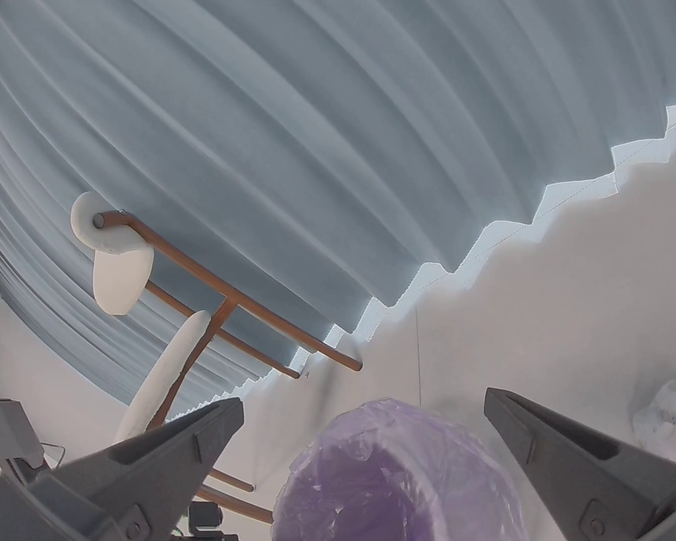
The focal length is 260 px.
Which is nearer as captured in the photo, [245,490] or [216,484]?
[245,490]

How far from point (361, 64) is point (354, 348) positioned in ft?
2.41

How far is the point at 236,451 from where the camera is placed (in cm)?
92.3

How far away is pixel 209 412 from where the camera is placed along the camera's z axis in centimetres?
7.3

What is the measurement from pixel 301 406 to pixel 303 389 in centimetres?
6.8

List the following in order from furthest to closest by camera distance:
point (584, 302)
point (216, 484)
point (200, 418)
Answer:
point (216, 484) → point (584, 302) → point (200, 418)

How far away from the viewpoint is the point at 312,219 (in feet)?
1.96

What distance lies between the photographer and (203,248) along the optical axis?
74.8 centimetres

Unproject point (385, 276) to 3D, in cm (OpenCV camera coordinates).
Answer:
(12.4, 1.6, 68.3)

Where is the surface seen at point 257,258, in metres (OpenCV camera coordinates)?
(-0.212, -0.033, 0.680)

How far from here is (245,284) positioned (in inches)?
31.54

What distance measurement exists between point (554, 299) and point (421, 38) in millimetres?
511

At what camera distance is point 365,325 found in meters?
0.82

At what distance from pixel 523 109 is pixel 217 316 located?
0.80 meters

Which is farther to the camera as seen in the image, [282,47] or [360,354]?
[360,354]

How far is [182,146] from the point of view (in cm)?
59.5

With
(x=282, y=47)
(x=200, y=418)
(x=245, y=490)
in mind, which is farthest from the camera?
(x=245, y=490)

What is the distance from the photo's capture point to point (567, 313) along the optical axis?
34.2 cm

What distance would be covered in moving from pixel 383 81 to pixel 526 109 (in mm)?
299

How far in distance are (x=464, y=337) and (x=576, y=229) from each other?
336 millimetres

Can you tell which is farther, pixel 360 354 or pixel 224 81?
pixel 360 354

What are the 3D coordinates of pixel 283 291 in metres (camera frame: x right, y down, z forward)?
(-0.176, 0.065, 0.842)

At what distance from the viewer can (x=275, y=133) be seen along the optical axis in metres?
0.54
